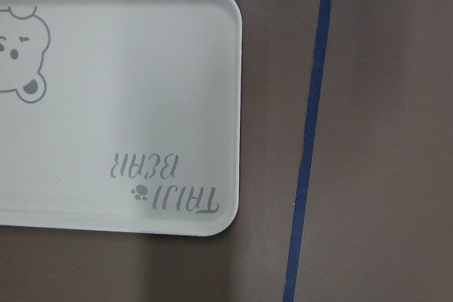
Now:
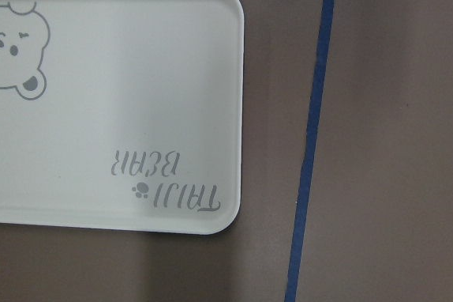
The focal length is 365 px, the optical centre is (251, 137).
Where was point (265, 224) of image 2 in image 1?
[263, 225]
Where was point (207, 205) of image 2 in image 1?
[205, 207]
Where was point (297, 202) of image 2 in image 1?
[294, 204]
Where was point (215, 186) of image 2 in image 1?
[213, 188]
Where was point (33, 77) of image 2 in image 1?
[33, 81]
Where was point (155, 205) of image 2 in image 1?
[154, 207]
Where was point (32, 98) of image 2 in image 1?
[32, 101]
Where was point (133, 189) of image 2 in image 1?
[132, 191]
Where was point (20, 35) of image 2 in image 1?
[21, 39]
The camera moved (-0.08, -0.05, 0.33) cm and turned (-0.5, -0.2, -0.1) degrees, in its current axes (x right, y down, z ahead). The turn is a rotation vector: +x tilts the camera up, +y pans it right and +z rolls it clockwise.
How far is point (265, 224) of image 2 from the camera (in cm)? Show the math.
Match in image 1: (263, 225)
Lens distortion: small
Corrected for the turn = (263, 225) rotated by (0.5, 0.2, 0.1) degrees = (264, 222)
Disparity in y = 222 - 224 = -2 px, too small to triangulate
Depth ~ 34.2 cm
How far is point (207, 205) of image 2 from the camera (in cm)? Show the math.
Match in image 1: (205, 207)
Lens distortion: small
Corrected for the turn = (205, 207) rotated by (0.5, 0.2, 0.1) degrees = (206, 204)
Disparity in x = 206 - 207 = -1 px, too small to triangulate
Depth ~ 34.3 cm
